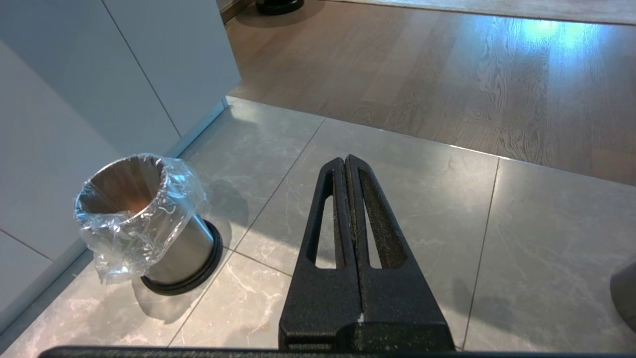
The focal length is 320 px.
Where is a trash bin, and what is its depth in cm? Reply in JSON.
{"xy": [149, 236], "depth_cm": 59.5}
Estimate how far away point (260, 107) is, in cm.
120.0
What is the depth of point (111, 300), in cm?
77.9
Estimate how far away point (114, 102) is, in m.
0.782
